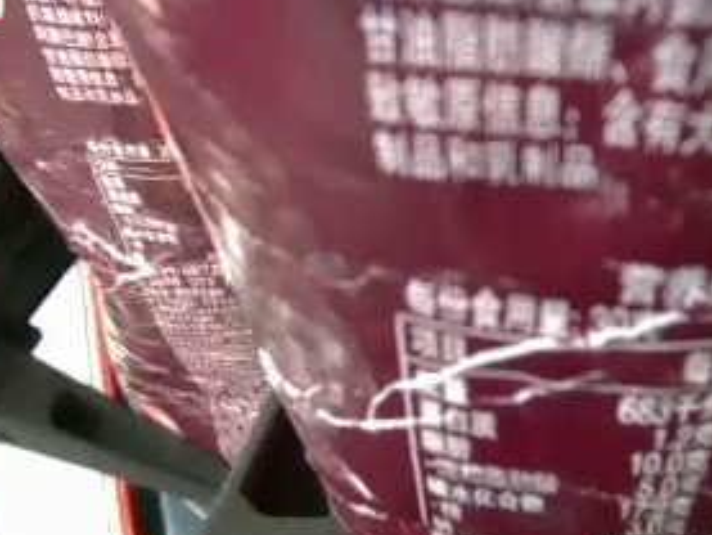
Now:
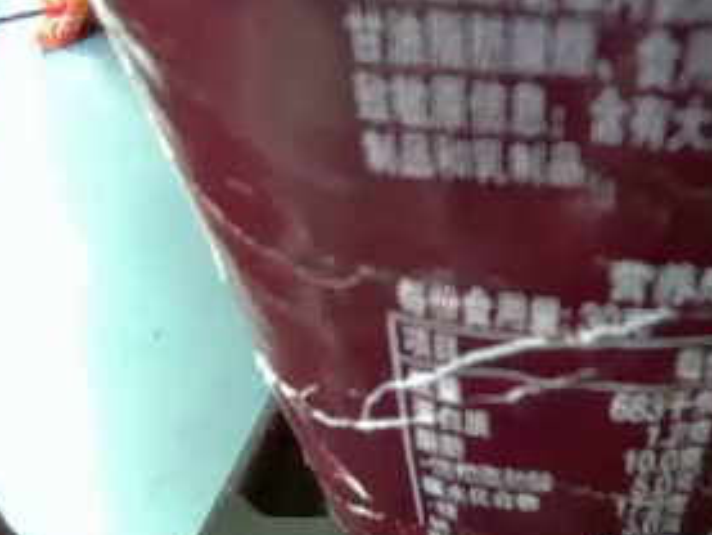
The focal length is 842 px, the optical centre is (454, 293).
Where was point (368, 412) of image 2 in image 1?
on the gripper
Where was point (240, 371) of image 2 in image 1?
hidden
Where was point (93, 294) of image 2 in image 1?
hidden
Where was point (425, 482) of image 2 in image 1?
on the gripper
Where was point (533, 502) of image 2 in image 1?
on the gripper
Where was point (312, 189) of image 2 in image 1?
on the gripper
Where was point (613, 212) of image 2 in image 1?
on the gripper
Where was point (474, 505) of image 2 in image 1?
on the gripper
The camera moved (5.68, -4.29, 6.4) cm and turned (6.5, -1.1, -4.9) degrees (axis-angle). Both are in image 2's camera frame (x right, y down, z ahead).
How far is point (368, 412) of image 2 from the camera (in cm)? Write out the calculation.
Match in image 1: it moves with the camera, so can't triangulate
Estimated depth ≈ 5.8 cm
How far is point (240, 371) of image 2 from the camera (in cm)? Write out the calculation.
Match in image 1: hidden, so can't triangulate
Estimated depth ≈ 27.1 cm
